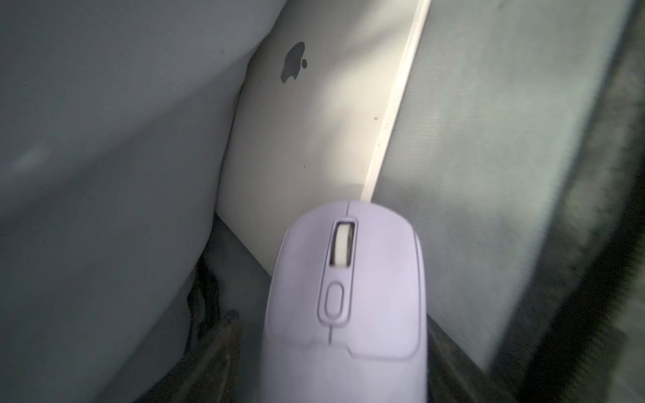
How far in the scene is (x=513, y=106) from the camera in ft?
0.294

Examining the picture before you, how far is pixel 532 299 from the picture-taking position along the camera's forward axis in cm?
7.9

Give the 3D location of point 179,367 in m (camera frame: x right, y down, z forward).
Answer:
(-0.041, 0.045, 0.065)

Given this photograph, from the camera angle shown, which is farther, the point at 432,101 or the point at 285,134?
the point at 285,134

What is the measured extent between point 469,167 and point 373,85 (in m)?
0.059

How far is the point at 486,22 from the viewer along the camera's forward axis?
0.099 m

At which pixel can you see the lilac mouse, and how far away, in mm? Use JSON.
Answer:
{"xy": [349, 304], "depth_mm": 72}

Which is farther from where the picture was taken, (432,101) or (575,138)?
(432,101)

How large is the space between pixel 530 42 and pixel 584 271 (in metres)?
0.080

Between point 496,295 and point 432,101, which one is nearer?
point 496,295

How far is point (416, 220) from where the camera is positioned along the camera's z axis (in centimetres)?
11.2

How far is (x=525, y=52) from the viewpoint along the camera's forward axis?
89mm

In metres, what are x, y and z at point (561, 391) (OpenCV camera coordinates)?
(0.076, 0.057, 0.072)

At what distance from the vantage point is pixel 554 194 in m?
0.079

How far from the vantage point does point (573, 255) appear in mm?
74

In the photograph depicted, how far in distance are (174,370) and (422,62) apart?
152 mm

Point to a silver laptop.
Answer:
[307,140]

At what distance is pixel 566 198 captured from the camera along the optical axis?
77 mm

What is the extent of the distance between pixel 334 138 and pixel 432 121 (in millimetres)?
51
